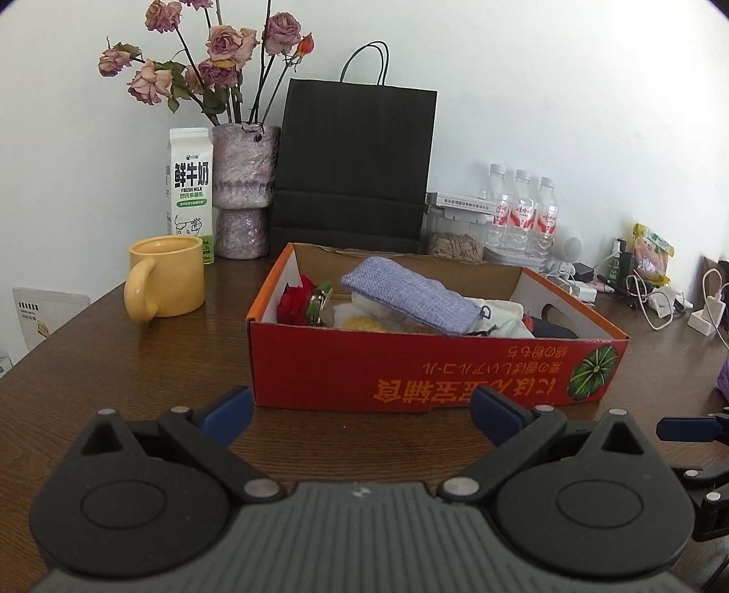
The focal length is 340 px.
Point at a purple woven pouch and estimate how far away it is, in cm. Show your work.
Pixel: (383, 281)
Edges: (355, 267), (473, 322)
Size in pixels = sqrt((473 - 355)^2 + (322 - 267)^2) = 130 px
Real size ≈ 9.9 cm
Distance from the camera = focal length * real size / size in pixels = 340 * 9.9 / 130 = 25.9 cm
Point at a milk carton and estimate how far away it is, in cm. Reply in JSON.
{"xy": [191, 147], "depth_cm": 45.0}
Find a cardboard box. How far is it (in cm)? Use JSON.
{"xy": [327, 369], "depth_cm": 22.3}
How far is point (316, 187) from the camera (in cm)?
53.9
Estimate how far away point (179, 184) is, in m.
0.457
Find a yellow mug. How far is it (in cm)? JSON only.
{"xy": [165, 283], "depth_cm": 32.9}
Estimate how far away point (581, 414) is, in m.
0.252
